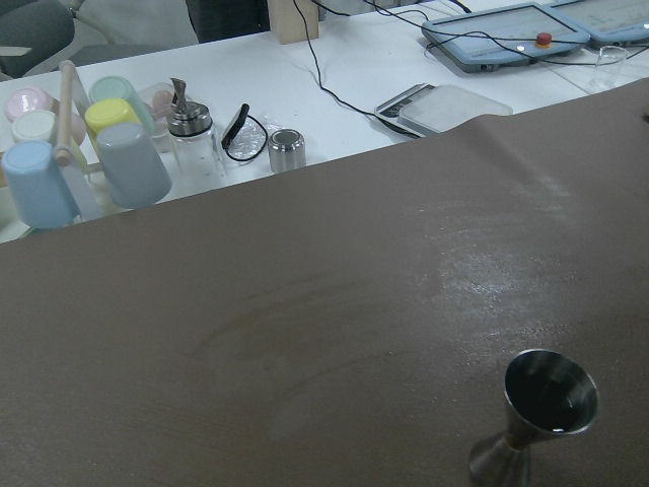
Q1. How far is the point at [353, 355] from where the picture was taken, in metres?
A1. 0.394 m

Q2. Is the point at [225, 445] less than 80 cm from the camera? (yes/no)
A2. Yes

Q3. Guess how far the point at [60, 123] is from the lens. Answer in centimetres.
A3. 53.1 cm

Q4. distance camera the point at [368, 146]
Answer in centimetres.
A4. 78.2 cm

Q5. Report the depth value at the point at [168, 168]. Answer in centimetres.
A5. 61.9 cm

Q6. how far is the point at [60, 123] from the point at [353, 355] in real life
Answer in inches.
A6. 16.5 in

